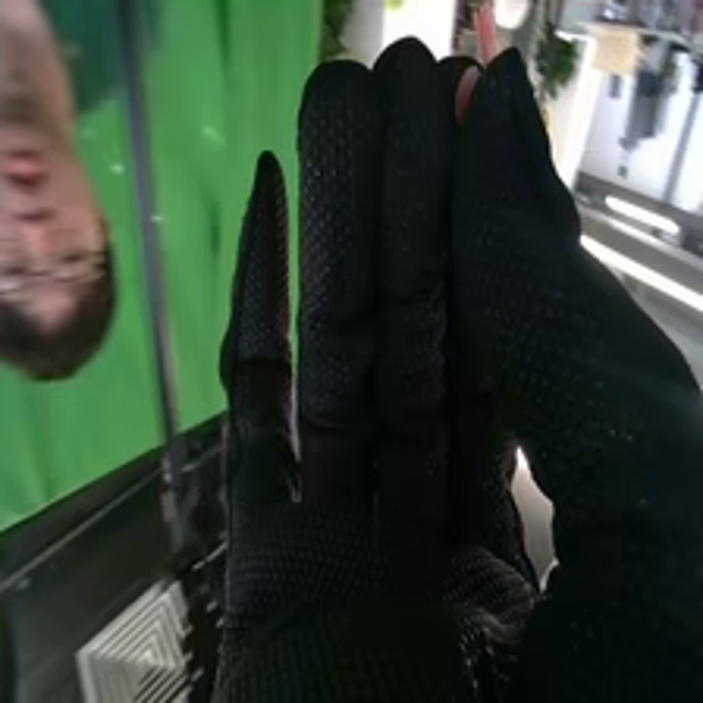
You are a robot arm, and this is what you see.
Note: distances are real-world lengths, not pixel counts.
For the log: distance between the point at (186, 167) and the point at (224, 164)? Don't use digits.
Twelve centimetres
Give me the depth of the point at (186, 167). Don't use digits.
One hundred sixteen centimetres
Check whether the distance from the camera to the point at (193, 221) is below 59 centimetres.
No
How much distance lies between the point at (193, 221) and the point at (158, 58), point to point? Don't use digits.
Thirty centimetres
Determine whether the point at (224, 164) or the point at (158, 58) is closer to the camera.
The point at (158, 58)
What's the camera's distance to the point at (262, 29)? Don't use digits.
One hundred twenty centimetres
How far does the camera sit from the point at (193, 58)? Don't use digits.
One hundred nine centimetres
